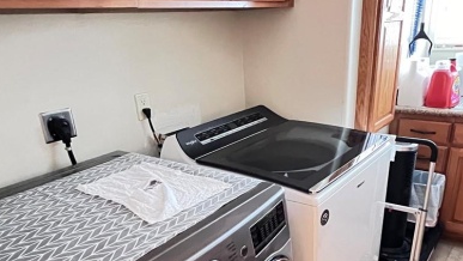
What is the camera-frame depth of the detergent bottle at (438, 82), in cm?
201.3
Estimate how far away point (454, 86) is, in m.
2.064
